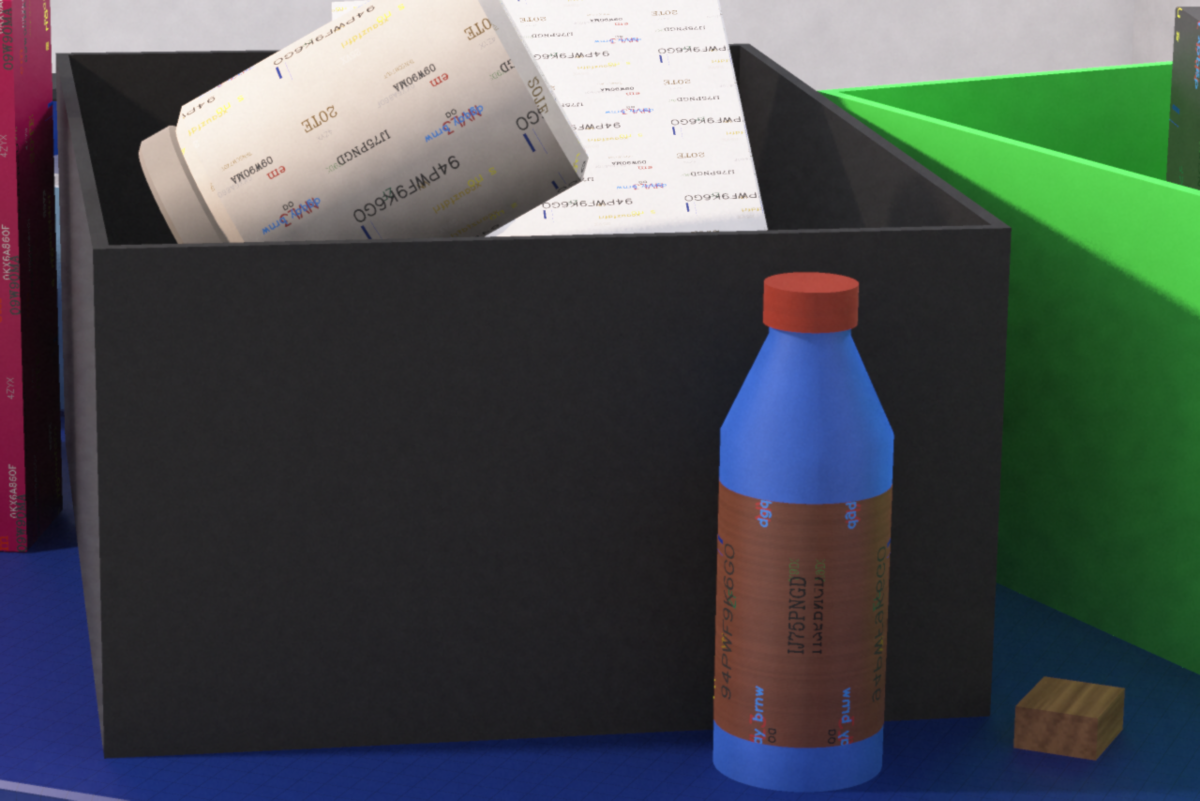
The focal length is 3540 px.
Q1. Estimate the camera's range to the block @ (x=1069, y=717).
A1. 46.0 inches.

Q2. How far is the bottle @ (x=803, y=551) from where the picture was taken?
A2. 43.9 inches.

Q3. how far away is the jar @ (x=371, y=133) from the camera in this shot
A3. 45.8 inches.

